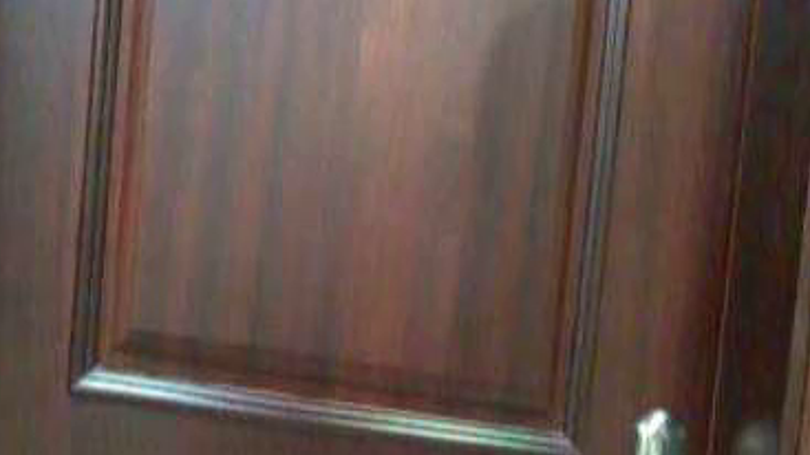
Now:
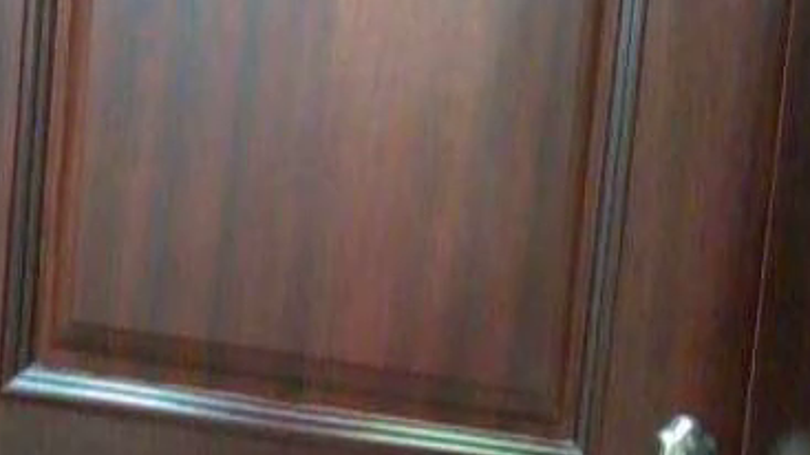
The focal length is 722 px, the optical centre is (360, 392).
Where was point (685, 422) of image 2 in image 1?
[659, 414]
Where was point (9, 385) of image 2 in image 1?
[78, 384]
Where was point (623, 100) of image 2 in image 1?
[606, 137]
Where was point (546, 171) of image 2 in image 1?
[539, 198]
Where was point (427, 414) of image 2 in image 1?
[436, 408]
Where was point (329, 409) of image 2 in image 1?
[353, 404]
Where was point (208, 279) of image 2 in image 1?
[248, 292]
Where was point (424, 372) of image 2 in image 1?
[435, 372]
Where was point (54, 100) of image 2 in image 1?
[116, 138]
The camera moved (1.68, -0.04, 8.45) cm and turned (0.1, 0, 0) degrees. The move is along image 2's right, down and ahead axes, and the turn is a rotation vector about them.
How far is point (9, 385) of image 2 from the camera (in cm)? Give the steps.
Match in image 1: (78, 384)
Lens distortion: small
With the camera's turn undone = (78, 384) rotated by (-0.1, 0, 0) degrees = (78, 385)
Parallax in x = 78 − 9 = 69 px
Pixels from centre = 78 − 360 = -282 px
Depth = (focal length × move right − pixels from centre × move ahead) ÷ parallax = (722 × 1.68 − (-282) × 8.45) ÷ 69 = (1212.96 − (-2382.9)) ÷ 69 = 3595.86 ÷ 69 = 52.1 cm
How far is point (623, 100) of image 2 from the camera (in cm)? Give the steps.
Match in image 1: (606, 137)
Lens distortion: small, but non-square pixels can throw off triangulation
Estimated depth ≈ 53.7 cm
